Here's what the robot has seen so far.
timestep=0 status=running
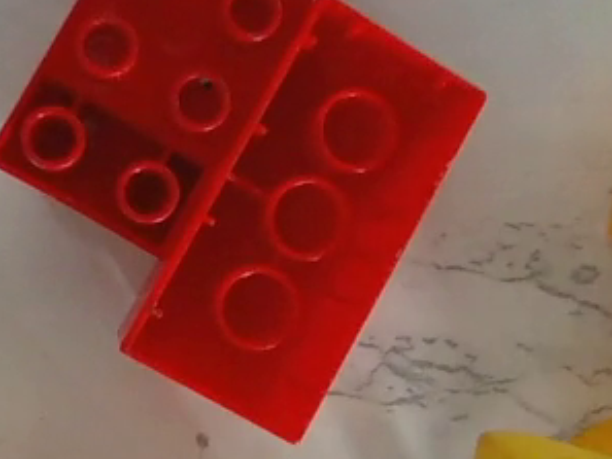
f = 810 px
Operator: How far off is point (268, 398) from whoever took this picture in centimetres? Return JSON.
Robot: {"answer_cm": 12.5}
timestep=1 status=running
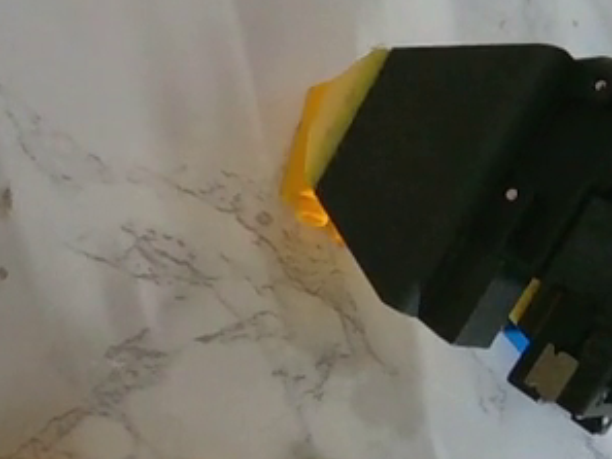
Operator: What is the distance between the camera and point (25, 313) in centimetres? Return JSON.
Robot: {"answer_cm": 18.0}
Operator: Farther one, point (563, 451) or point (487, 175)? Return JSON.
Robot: {"answer": "point (563, 451)"}
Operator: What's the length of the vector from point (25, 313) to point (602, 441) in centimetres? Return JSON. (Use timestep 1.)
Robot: {"answer_cm": 26.5}
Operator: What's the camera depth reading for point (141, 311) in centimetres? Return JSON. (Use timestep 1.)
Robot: {"answer_cm": 20.2}
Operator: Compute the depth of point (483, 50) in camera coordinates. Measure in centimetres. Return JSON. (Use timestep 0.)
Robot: {"answer_cm": 15.7}
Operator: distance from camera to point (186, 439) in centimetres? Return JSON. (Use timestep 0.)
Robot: {"answer_cm": 14.4}
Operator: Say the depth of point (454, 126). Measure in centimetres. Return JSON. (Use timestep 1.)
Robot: {"answer_cm": 16.6}
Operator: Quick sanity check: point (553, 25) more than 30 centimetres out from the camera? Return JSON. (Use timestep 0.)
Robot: {"answer": false}
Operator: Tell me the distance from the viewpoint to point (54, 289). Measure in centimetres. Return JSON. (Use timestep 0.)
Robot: {"answer_cm": 13.8}
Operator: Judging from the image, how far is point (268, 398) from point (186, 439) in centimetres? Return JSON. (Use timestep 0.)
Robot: {"answer_cm": 2.8}
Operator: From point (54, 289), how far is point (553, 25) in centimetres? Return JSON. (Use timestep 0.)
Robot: {"answer_cm": 10.7}
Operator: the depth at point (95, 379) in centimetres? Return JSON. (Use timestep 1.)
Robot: {"answer_cm": 19.1}
